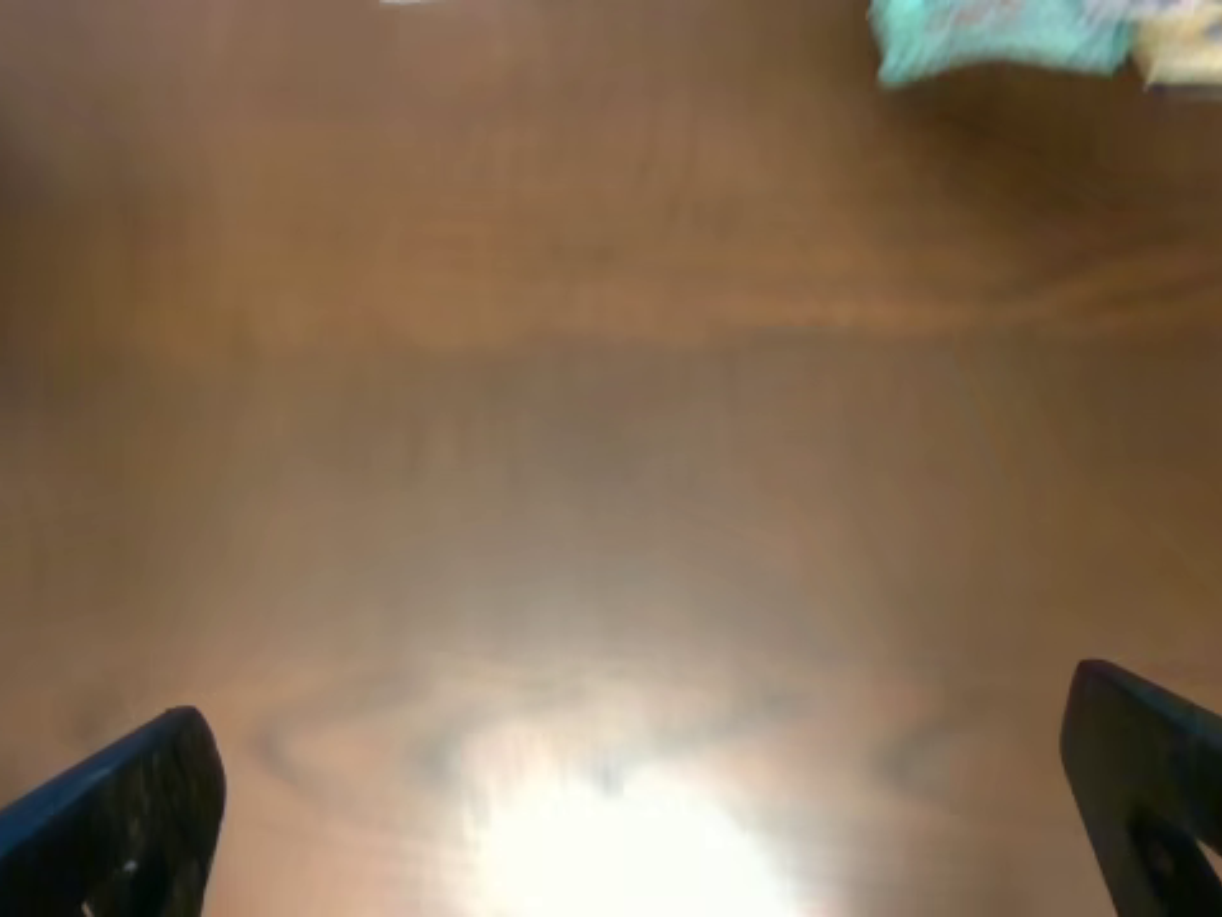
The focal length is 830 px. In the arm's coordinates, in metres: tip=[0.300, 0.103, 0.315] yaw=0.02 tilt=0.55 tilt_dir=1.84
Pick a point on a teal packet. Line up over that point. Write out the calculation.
Teal packet: pixel (1045, 39)
Spot straight below the gripper: (715, 589)
Offset right in the picture ~ 0.154 m
Offset up in the picture ~ 0.258 m
Picture right, in the arm's axes = (cos(yaw), sin(yaw)) = (cos(0.02), sin(0.02)) = (1.000, 0.020)
Picture up, in the arm's axes = (-sin(yaw), cos(yaw)) = (-0.020, 1.000)
Move = offset right * picture right + offset up * picture up = 0.154 * (1.000, 0.020) + 0.258 * (-0.020, 1.000) = (0.149, 0.261) m
Goal = tip + move = (0.300, 0.103) + (0.149, 0.261) = (0.449, 0.364) m
Distance to move = sqrt(0.149**2 + 0.261**2) = 0.301 m
Lined up before moving (within 0.02 m)? 0.301 >= 0.02, so no
